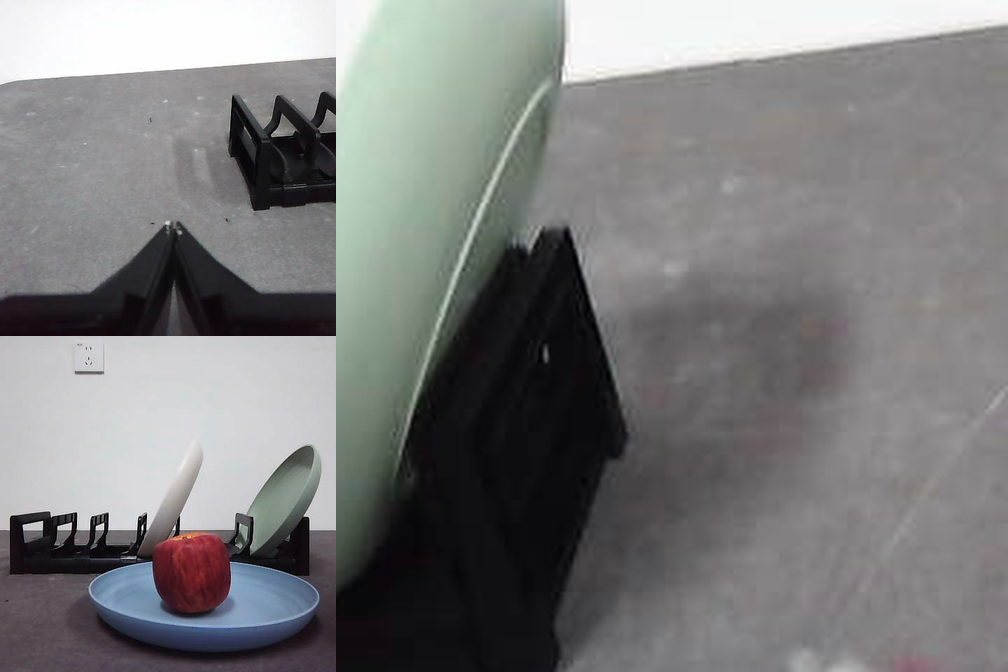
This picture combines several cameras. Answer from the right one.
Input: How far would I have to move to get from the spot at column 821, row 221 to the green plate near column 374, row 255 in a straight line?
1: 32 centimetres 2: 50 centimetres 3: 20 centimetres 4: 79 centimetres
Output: 1
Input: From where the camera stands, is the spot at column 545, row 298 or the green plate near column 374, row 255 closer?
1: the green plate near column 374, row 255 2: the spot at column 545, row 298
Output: 1
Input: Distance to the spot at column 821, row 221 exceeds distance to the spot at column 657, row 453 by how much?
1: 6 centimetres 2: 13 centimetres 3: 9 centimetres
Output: 2
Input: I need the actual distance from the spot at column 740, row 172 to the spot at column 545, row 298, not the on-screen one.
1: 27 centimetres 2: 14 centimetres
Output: 1
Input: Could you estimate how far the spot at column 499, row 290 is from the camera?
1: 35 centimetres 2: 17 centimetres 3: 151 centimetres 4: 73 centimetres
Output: 1
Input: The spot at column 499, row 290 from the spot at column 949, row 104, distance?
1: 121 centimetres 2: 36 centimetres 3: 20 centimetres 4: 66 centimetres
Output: 2
